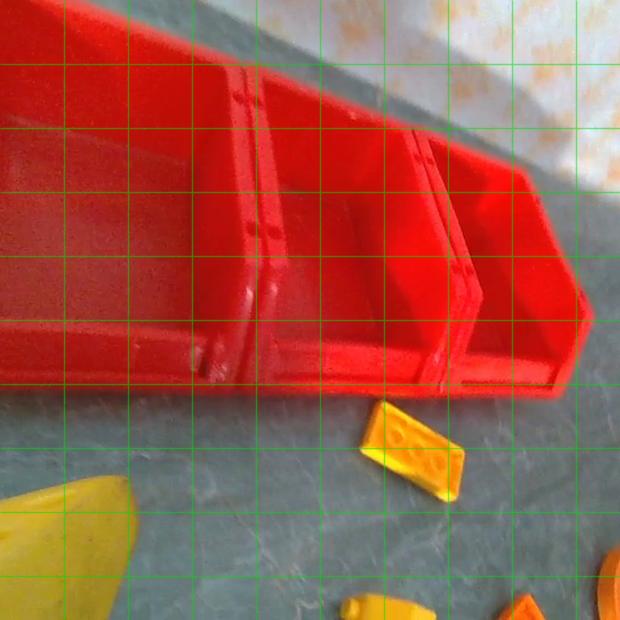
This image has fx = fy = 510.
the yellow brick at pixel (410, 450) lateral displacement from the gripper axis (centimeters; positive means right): 2.0
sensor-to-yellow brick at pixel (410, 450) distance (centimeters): 29.3
